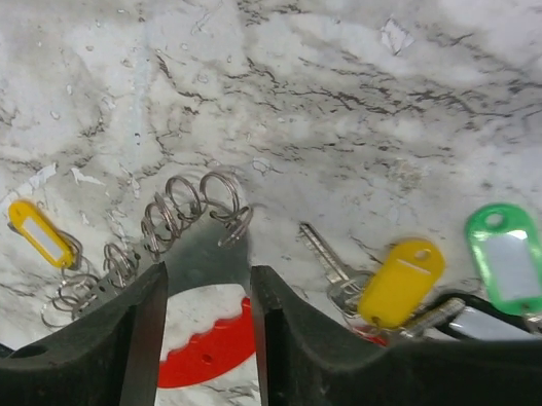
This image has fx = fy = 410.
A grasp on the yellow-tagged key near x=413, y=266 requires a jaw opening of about 2 centimeters.
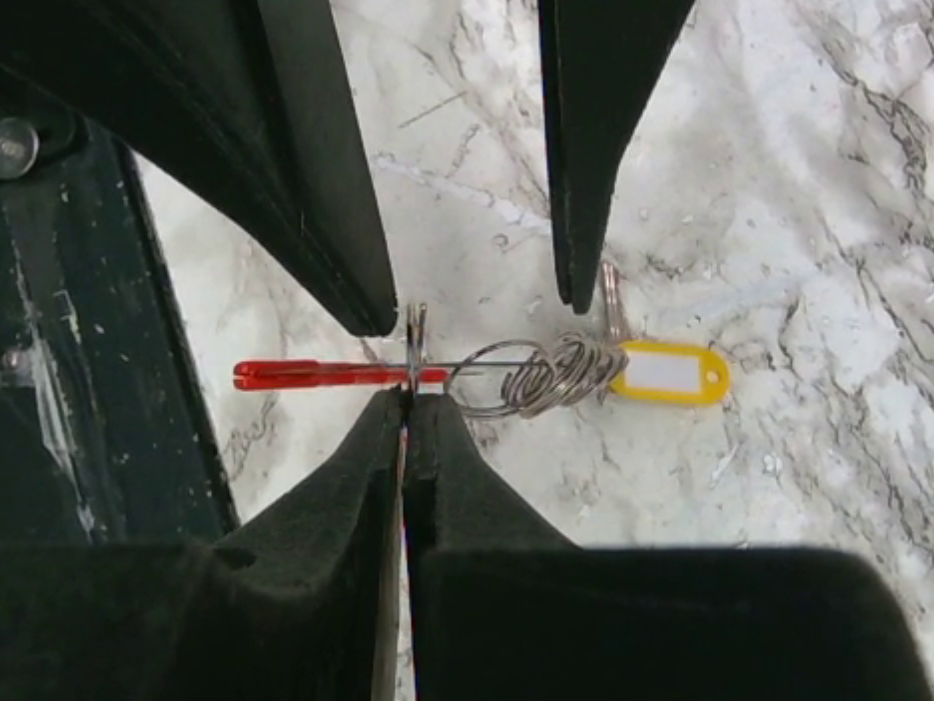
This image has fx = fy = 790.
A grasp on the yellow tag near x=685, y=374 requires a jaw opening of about 2 centimeters.
